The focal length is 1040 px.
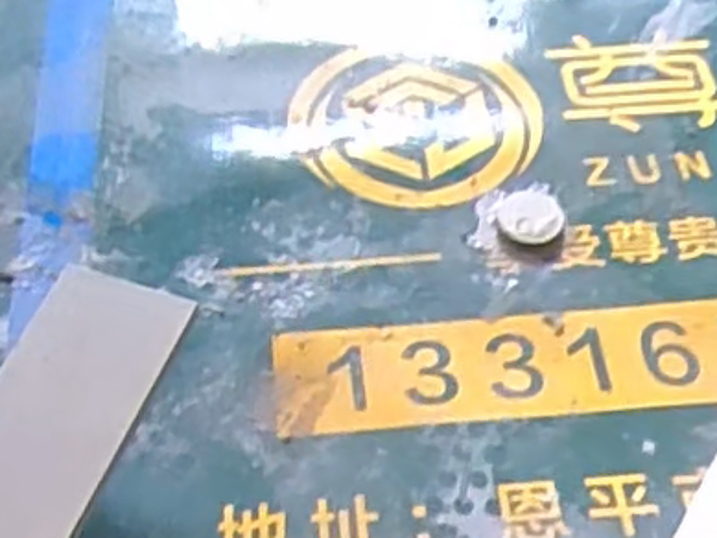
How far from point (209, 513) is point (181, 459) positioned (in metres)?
0.034

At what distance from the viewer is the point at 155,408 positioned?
22.12 inches

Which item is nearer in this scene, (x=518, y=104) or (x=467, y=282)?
(x=467, y=282)

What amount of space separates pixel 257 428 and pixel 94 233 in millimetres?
173

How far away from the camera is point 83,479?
49.8 centimetres

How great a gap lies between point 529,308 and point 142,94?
12.18 inches

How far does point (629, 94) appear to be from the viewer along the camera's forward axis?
72.1cm

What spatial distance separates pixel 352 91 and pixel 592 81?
167 mm

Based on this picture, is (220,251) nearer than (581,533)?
No

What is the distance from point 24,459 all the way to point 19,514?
0.026m

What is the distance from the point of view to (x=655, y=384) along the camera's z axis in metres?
0.580

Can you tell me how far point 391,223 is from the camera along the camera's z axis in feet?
2.138

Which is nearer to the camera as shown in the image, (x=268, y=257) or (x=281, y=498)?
(x=281, y=498)

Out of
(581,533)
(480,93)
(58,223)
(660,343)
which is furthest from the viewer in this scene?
(480,93)

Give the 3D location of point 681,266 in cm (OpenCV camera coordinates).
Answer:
(19.5, -0.2, 63.2)

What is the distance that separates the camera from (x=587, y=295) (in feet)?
2.024

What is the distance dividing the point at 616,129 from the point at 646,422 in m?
0.220

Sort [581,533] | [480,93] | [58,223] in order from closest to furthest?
[581,533]
[58,223]
[480,93]

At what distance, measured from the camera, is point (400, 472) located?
0.547 meters

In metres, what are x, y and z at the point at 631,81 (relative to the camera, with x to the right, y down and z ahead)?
(0.190, -0.130, 0.731)

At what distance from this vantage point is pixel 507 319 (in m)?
0.606

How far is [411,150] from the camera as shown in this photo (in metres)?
0.688

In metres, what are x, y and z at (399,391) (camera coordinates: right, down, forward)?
(0.022, 0.068, 0.577)
